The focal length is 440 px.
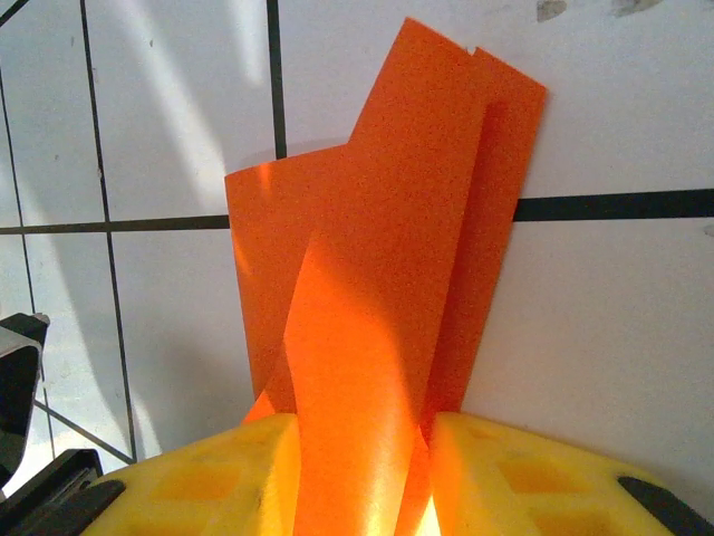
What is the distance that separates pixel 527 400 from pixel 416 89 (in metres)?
0.059

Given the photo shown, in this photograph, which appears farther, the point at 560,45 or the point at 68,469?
the point at 68,469

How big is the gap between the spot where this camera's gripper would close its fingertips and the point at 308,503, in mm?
20

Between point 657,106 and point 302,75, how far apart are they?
72 mm

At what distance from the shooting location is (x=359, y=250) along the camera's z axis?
8.5cm

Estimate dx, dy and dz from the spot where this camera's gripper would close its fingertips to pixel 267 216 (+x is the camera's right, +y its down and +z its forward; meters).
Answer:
(-0.025, -0.049, 0.019)

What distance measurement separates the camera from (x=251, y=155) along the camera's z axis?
116 mm

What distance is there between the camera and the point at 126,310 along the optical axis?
0.562 feet

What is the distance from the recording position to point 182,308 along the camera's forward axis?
0.147 meters

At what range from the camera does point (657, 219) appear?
65mm

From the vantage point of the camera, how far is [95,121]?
0.547ft

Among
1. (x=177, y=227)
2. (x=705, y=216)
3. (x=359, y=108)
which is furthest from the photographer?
(x=177, y=227)

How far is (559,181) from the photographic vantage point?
72mm

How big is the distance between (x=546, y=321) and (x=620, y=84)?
39 mm

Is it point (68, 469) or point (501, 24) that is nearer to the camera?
point (501, 24)

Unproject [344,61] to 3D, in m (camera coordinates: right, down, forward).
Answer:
(-0.003, -0.045, 0.095)

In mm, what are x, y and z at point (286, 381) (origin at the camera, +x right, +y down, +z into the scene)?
(-15, 23, 95)

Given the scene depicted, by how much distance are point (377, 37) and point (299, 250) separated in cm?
4.9

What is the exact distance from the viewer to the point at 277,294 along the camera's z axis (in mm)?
113

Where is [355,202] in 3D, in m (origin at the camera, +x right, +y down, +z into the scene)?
(0.000, -0.013, 0.084)

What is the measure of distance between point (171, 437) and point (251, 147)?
0.113 metres

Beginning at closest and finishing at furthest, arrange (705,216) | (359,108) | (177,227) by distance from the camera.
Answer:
(705,216) < (359,108) < (177,227)

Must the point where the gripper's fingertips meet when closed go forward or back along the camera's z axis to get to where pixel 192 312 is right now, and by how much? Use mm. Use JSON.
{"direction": "forward", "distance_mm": 50}

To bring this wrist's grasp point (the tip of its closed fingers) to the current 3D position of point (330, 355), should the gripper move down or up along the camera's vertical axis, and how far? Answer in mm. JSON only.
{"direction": "up", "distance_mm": 18}

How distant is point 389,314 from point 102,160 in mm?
143

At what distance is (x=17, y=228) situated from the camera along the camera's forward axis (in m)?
0.237
